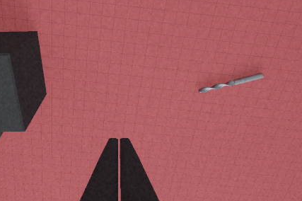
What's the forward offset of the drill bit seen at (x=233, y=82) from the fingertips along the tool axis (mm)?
92 millimetres

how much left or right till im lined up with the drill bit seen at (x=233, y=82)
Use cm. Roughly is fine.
11 centimetres to the right

